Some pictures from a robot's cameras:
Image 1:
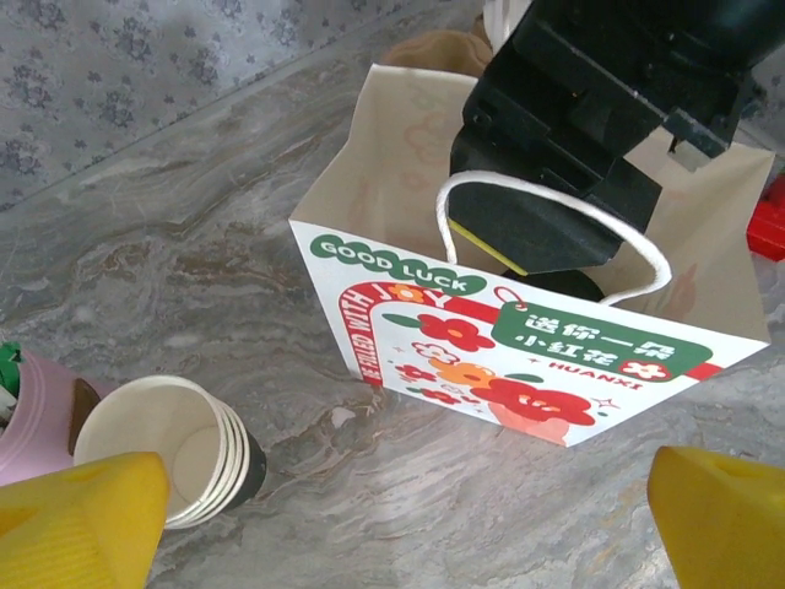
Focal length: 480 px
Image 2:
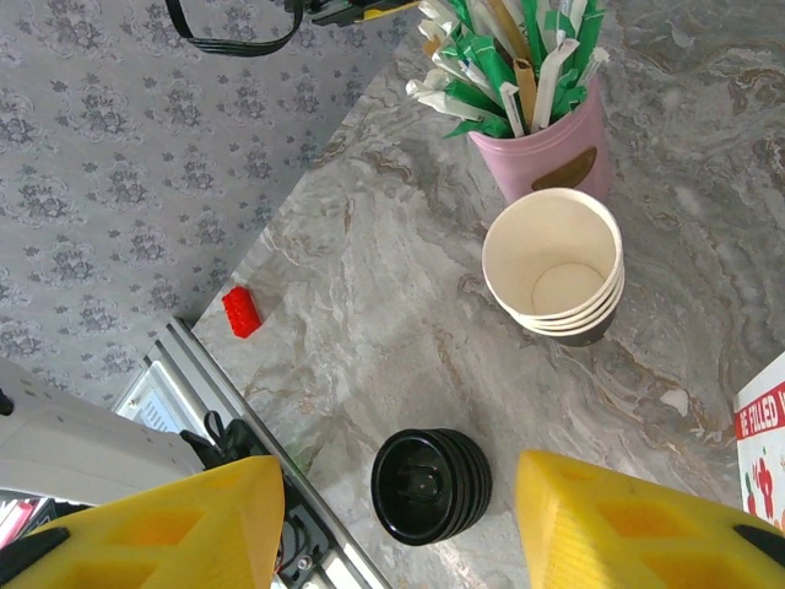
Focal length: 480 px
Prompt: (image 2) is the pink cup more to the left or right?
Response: right

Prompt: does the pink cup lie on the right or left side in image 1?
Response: left

